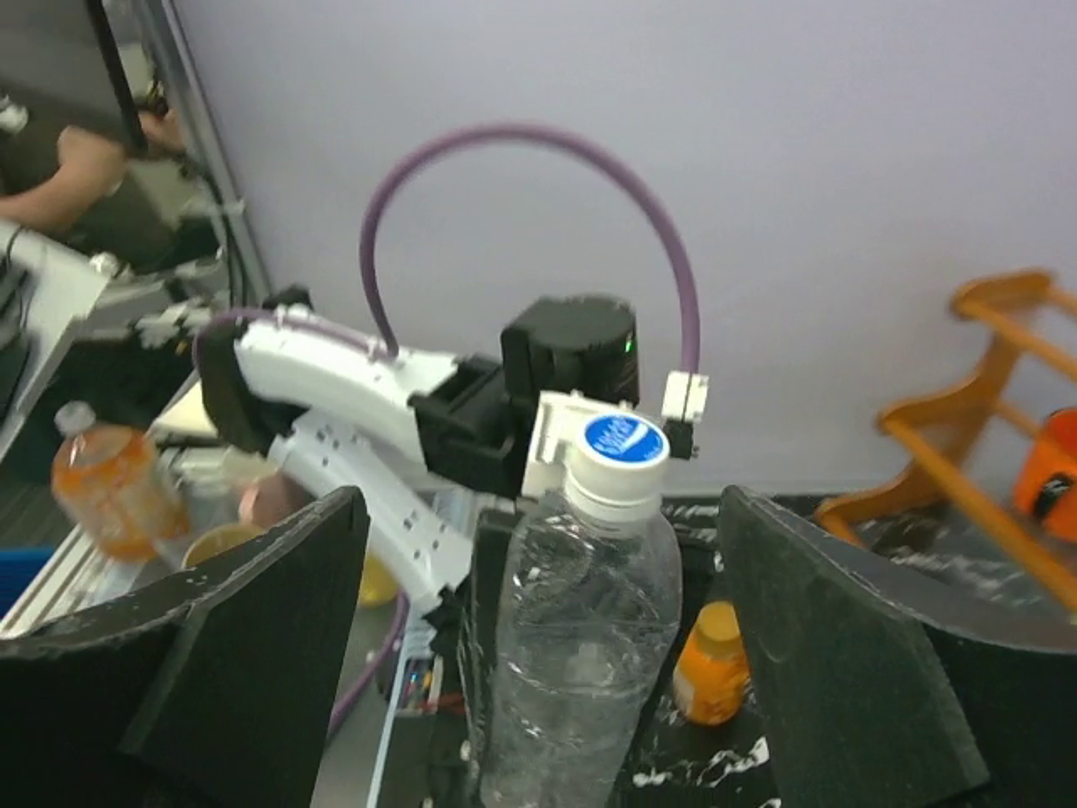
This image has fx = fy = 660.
position of the short orange bottle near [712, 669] wrt camera, x right, y down, z forward, units millimetres? (143, 220, 559)
